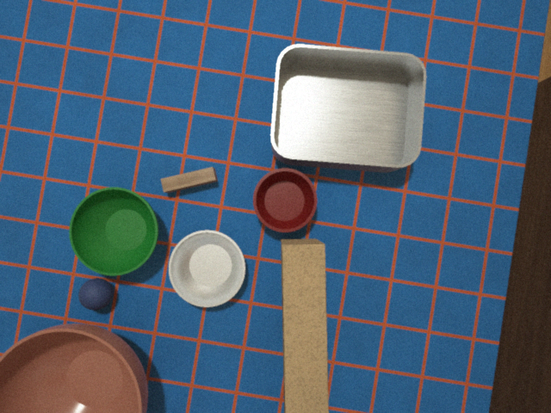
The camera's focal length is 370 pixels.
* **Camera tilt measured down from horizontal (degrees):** 89
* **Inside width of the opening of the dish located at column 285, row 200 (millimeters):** 72
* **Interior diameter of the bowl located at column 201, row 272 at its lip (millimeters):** 91
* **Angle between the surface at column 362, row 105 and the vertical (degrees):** 90
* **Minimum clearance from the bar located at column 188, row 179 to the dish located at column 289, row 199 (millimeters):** 54
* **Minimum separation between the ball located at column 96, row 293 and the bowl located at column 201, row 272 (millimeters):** 79
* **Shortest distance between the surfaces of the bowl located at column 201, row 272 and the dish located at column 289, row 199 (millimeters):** 43
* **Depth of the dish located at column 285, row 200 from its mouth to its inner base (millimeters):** 29
